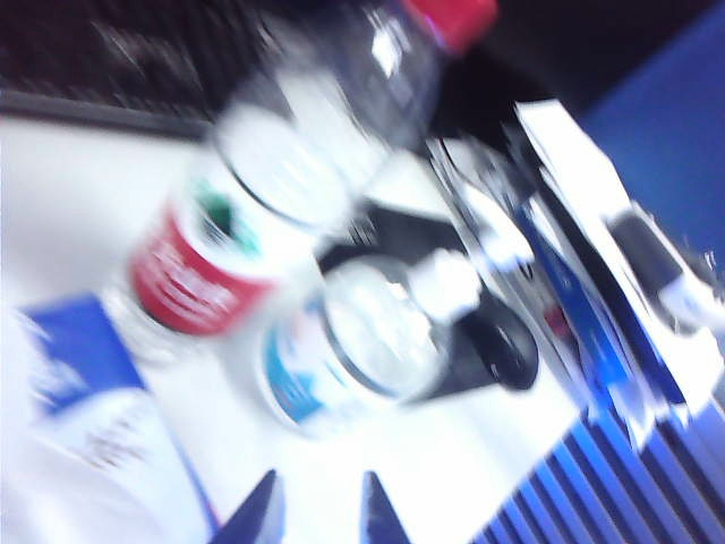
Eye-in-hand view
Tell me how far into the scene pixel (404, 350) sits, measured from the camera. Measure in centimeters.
The depth is 27.3 centimeters.
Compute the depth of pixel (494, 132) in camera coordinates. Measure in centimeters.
Looks like 74.3 centimeters.
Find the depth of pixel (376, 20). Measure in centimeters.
Somewhere near 16.4 centimeters.
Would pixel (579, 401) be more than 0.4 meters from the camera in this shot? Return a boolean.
true
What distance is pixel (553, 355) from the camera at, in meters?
Close to 0.592 meters.
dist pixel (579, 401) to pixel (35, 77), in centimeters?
Best guess: 56.1 centimeters.
